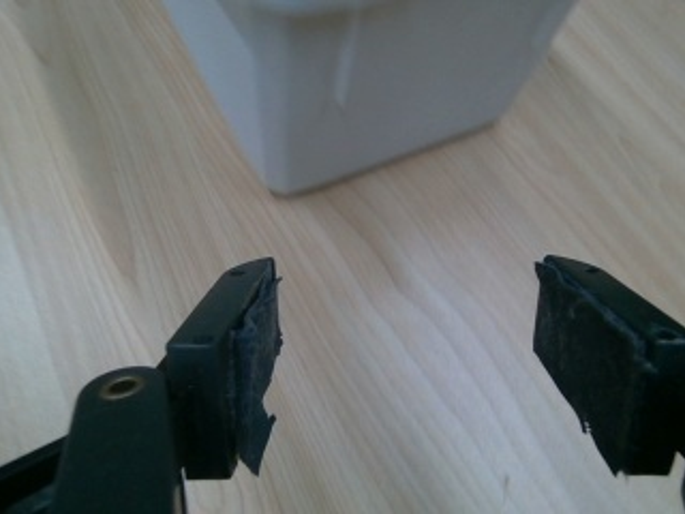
Query: Compute the depth of the point at (135, 202) in camera coordinates. Report lengths in meters. Use a full sentence.
Result: The point at (135, 202) has a depth from the camera of 0.235 m.
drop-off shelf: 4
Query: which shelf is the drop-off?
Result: shelf 4
Query: Is the point at (587, 178) or is the box at (375, 88) the farther one from the camera? Use a full sentence.
Result: Between the point at (587, 178) and the box at (375, 88), the object deeper in the scene is the point at (587, 178).
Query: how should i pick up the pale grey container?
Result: grip it gently on opposite sides and keep it upright in case there's something inside.
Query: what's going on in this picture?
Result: a black two-fingered gripper with worn pads is held open over a light wood-grain surface, with a pale grey container sitting just beyond it.
